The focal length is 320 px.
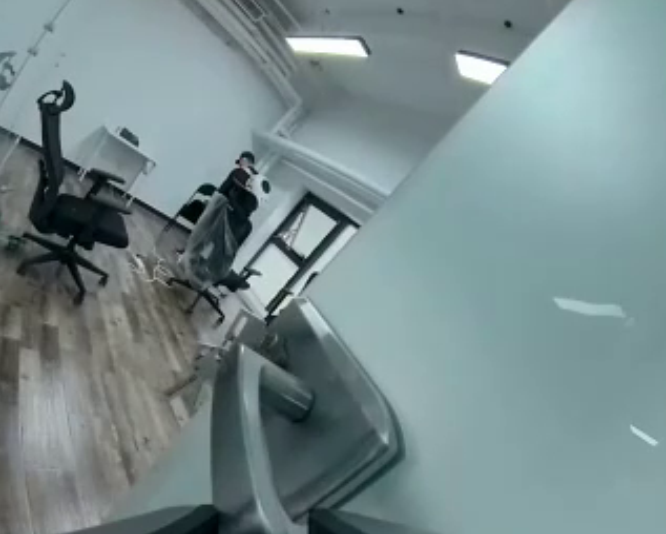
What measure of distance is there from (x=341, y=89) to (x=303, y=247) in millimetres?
2127

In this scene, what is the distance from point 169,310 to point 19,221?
124.5 cm

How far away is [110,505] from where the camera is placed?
26.85 inches

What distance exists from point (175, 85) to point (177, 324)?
2.815m

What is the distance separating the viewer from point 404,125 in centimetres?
362.6

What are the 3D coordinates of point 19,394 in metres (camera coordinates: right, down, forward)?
(-1.143, 0.405, 0.744)

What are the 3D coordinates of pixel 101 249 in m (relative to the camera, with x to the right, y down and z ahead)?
(-1.774, -0.230, 2.111)

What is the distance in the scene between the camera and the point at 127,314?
5.593ft

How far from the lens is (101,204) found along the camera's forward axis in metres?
1.472

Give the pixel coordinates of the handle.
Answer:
(242, 455)

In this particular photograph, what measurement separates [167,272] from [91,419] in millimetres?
1876

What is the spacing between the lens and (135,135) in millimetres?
3049

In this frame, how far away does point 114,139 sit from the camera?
9.729ft

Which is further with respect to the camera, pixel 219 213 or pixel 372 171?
pixel 372 171

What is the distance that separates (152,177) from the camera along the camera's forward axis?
3396mm

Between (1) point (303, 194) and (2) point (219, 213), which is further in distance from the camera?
(1) point (303, 194)

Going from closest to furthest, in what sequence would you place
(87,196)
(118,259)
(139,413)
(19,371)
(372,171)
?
(19,371)
(139,413)
(87,196)
(118,259)
(372,171)

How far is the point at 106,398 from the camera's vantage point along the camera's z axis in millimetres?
1063
